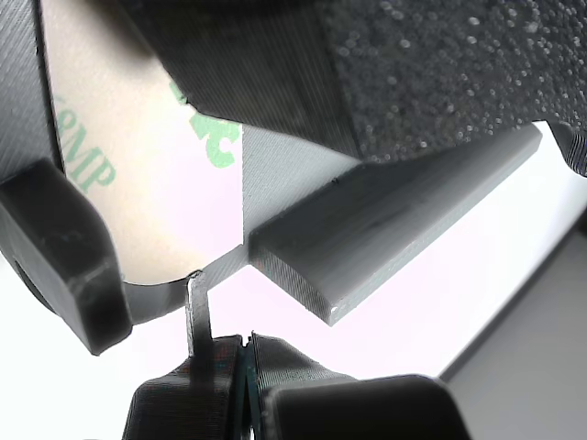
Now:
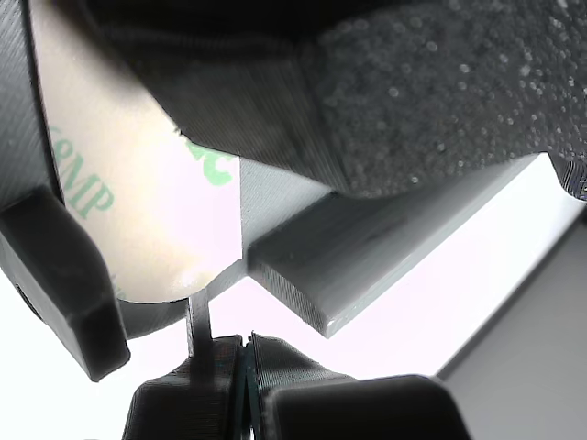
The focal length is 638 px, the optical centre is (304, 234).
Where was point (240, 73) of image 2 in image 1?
[252, 25]
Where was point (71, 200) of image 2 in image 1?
[73, 172]
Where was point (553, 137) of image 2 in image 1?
[560, 104]
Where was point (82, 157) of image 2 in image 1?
[85, 128]
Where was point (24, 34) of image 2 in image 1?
[32, 0]
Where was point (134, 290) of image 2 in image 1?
[134, 270]
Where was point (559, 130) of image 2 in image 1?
[565, 95]
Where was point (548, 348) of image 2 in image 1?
[545, 356]
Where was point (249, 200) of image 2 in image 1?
[251, 184]
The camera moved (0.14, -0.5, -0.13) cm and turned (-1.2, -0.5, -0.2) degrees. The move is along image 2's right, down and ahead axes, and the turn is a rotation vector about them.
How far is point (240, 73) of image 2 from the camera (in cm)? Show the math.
Match in image 1: (252, 25)
Lens distortion: too large to triangulate
Estimated depth ≈ 5.0 cm
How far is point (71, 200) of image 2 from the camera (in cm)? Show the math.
Match in image 1: (73, 172)
Lens distortion: too large to triangulate
Estimated depth ≈ 7.7 cm
